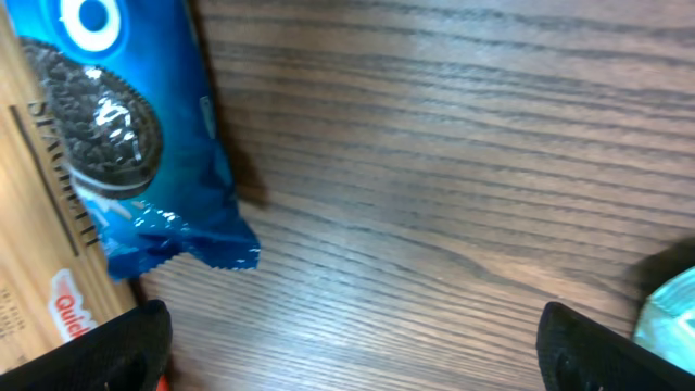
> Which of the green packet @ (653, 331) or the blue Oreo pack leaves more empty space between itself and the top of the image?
The green packet.
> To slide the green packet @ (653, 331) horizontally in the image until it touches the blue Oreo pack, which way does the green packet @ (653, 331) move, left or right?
Left.
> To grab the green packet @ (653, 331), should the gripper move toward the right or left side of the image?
Right.
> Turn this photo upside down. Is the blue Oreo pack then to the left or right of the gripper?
Right.
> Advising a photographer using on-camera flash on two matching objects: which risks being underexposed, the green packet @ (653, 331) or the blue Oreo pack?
The green packet.
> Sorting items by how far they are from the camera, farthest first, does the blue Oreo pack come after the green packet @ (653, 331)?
Yes.
